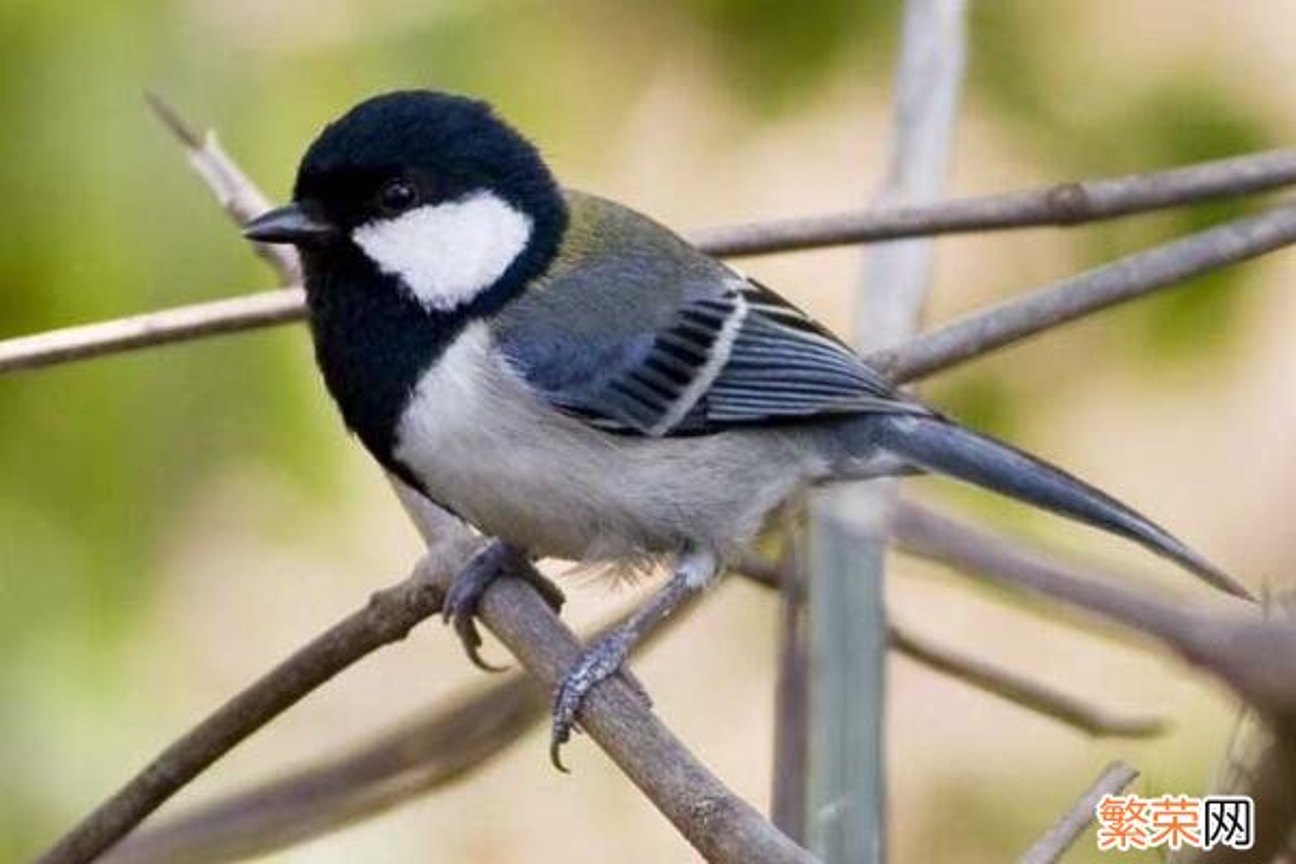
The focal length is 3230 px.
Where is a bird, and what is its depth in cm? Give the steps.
Pixel: (590, 368)
Edge pixels: (253, 221), (1238, 592)
Size in the image = √((1238 - 253)² + (592 - 221)²) = 1053 px
True size ≈ 13.3 cm
Depth = focal length · true size / size in the image = 3230 · 13.3 / 1053 = 40.8 cm
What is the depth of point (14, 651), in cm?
45.0
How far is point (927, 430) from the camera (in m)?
0.43
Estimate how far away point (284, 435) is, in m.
0.46
